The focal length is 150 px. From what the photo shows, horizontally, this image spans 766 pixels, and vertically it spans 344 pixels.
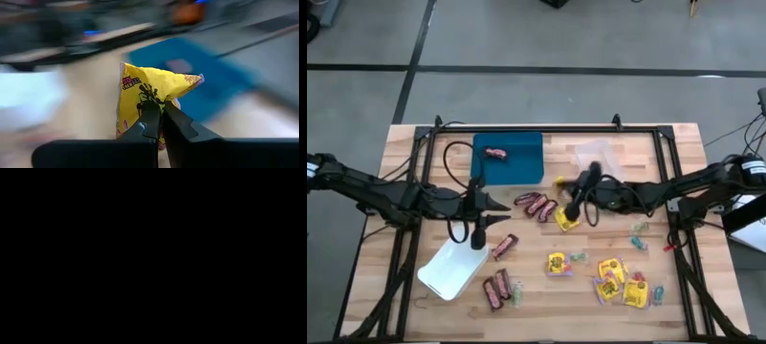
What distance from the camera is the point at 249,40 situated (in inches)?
86.01

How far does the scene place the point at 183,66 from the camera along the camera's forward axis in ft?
1.41

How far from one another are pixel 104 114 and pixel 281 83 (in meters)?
1.90

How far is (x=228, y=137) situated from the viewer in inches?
11.36

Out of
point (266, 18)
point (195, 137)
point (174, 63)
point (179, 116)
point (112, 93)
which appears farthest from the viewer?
point (266, 18)

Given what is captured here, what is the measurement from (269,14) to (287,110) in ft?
10.68

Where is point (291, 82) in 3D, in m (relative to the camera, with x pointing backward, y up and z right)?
(-1.560, 0.002, 1.464)

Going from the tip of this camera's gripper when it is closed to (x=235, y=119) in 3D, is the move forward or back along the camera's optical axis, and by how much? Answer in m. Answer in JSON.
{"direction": "forward", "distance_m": 0.210}

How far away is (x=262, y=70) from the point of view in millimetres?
1764

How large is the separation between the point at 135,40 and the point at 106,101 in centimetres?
32.9

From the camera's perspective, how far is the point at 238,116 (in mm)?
324

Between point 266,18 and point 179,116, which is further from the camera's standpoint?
point 266,18

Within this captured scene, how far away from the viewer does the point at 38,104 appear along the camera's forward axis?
35.8 cm

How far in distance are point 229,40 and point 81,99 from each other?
2356 millimetres

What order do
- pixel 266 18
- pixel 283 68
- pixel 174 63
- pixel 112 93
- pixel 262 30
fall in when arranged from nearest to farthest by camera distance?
pixel 112 93, pixel 174 63, pixel 283 68, pixel 262 30, pixel 266 18

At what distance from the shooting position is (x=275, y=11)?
2738mm

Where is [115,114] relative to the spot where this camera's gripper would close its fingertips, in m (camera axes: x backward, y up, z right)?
(-0.227, -0.051, -0.085)

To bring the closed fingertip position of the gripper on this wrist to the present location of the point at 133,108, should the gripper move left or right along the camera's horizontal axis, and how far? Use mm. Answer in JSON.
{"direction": "left", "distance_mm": 22}

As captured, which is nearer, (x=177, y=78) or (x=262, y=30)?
(x=177, y=78)

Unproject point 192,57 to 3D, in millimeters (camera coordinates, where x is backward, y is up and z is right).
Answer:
(-423, 70, 120)

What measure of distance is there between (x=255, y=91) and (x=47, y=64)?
24.36 inches

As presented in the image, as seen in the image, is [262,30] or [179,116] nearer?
[179,116]

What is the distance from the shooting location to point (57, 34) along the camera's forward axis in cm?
50.6

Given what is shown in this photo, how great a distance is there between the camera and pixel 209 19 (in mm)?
2677

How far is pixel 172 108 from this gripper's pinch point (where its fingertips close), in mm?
17

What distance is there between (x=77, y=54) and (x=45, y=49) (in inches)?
4.01

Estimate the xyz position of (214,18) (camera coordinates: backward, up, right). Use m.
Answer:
(-2.704, 1.160, 1.156)
